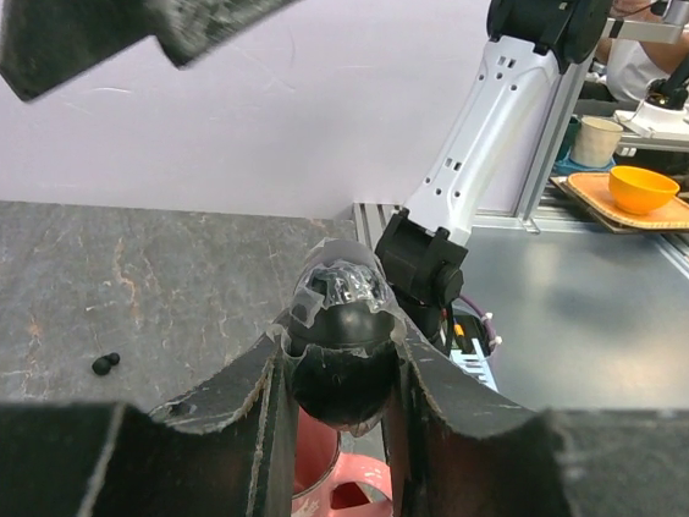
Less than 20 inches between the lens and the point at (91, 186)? No
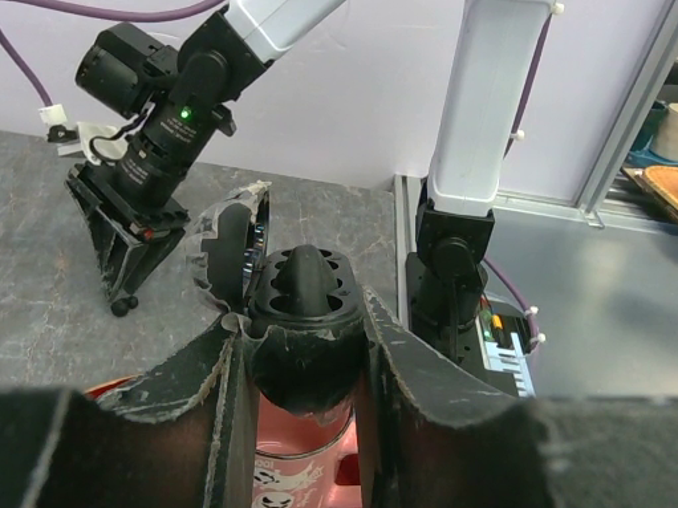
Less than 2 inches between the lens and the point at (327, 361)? No
